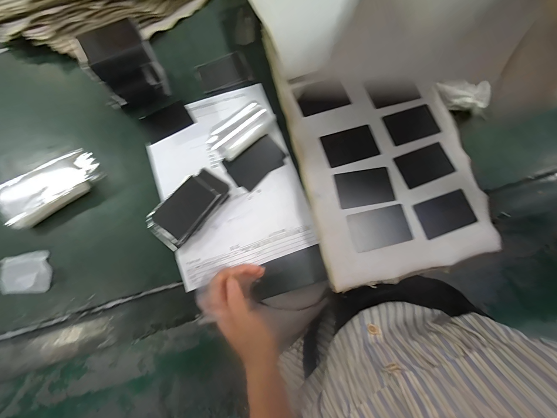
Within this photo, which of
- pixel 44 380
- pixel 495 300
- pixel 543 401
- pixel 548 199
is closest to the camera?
pixel 543 401

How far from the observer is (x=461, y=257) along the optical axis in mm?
341

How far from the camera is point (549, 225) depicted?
43.44 inches

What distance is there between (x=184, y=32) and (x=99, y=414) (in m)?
1.334

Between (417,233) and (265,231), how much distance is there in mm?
216

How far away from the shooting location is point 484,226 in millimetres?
353

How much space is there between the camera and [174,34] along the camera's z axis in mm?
453

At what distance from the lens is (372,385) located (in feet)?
0.850

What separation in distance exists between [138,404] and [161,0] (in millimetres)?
1293

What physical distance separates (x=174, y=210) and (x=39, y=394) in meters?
1.230

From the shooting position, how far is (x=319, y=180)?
1.148ft

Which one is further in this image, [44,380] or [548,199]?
[44,380]

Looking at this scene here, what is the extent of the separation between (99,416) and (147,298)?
3.366 ft

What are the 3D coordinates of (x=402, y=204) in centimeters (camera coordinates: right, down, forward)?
(17.9, -0.6, 35.5)

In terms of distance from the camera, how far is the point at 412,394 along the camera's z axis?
0.737ft

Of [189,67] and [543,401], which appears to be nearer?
[543,401]

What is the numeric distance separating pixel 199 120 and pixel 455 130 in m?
0.410

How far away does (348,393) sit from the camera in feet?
0.860

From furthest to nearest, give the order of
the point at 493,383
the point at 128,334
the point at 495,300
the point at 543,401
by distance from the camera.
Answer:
1. the point at 495,300
2. the point at 128,334
3. the point at 493,383
4. the point at 543,401

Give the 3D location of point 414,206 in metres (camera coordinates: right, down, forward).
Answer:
(0.195, -0.004, 0.353)

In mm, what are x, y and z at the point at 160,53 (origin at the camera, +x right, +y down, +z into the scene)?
(-209, -276, 436)

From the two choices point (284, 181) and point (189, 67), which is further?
point (189, 67)

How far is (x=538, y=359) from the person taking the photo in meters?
0.207
